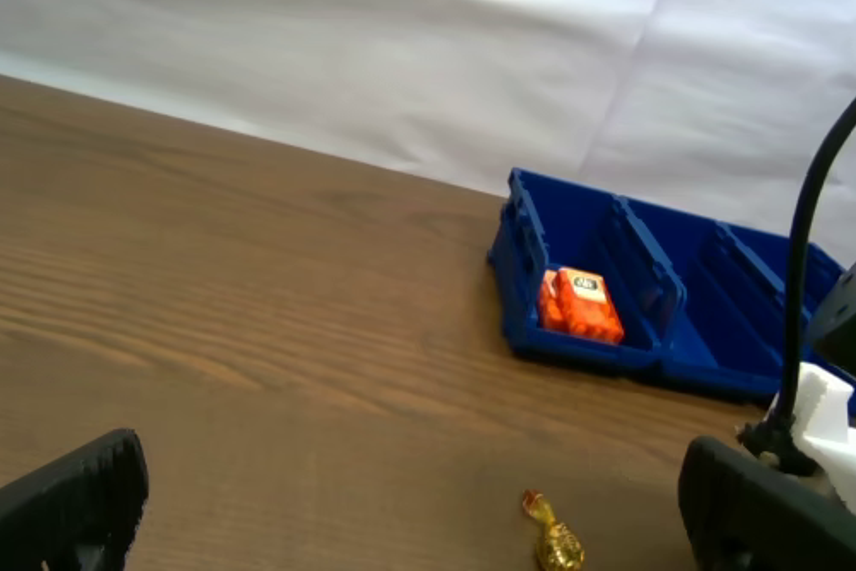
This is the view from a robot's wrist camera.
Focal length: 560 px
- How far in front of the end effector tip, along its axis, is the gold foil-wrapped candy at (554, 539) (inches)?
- 4.4 inches
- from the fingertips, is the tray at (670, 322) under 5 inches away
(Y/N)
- N
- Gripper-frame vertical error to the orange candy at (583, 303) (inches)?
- down by 4.8 inches
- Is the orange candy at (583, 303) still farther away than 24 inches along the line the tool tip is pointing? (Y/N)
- N
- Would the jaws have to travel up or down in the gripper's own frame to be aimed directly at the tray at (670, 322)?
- down
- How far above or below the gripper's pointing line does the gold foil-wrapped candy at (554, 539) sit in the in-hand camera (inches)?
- down by 6.4 inches
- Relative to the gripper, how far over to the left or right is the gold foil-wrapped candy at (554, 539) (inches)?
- right by 2.6 inches
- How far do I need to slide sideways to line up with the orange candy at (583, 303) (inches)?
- right by 4.3 inches
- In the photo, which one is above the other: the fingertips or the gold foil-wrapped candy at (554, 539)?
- the fingertips
